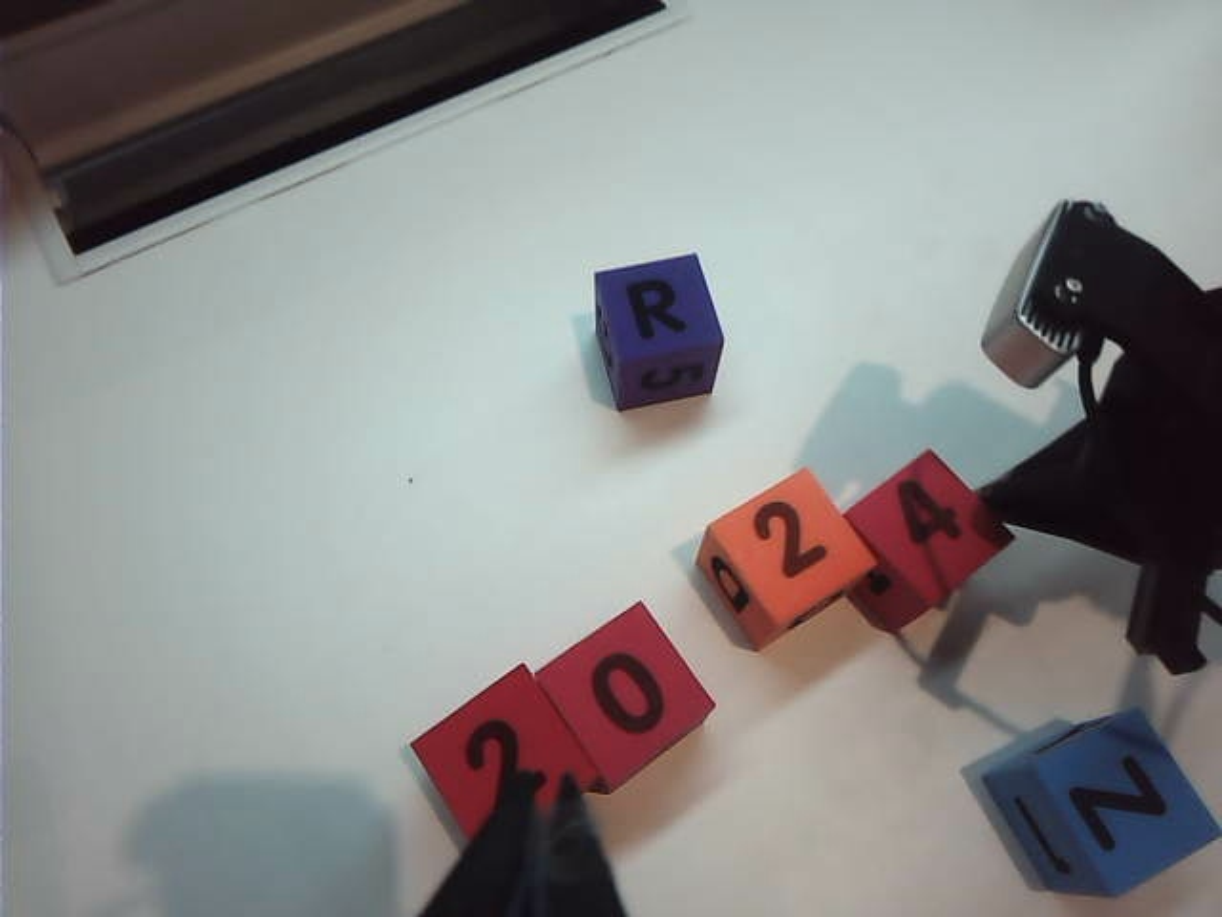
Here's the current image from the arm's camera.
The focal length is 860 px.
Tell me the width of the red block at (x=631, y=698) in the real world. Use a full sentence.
For the red block at (x=631, y=698), the width is 5.0 cm.
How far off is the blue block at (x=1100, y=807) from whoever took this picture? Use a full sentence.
The camera sees the blue block at (x=1100, y=807) at a depth of 31.8 cm.
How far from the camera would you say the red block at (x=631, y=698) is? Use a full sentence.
In camera coordinates, the red block at (x=631, y=698) has a depth of 33.0 cm.
